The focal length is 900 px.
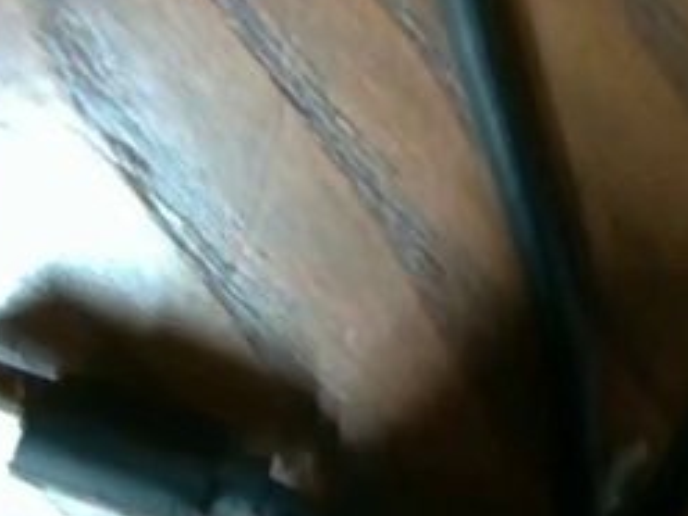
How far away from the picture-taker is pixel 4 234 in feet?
0.30

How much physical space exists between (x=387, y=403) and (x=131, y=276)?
2.8cm

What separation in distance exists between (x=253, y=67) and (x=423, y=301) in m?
0.03

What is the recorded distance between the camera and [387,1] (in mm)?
81

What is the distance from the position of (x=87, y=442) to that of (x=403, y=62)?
4.7 centimetres

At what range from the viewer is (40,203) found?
0.09 m

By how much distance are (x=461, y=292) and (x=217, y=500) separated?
33 mm

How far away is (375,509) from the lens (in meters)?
0.10

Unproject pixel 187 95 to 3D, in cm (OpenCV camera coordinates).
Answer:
(-1.4, -1.5, 8.6)

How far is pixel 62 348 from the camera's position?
95mm

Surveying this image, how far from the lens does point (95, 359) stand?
0.10 meters

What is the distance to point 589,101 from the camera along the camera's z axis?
80mm

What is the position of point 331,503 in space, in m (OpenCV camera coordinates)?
(-0.001, 0.026, 0.095)

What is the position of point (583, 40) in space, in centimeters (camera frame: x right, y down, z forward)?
(2.2, -1.9, 7.9)

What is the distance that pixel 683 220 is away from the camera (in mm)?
82

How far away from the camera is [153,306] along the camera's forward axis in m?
0.09

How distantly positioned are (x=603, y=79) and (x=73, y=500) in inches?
2.77

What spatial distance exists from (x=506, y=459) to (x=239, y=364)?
0.095 feet
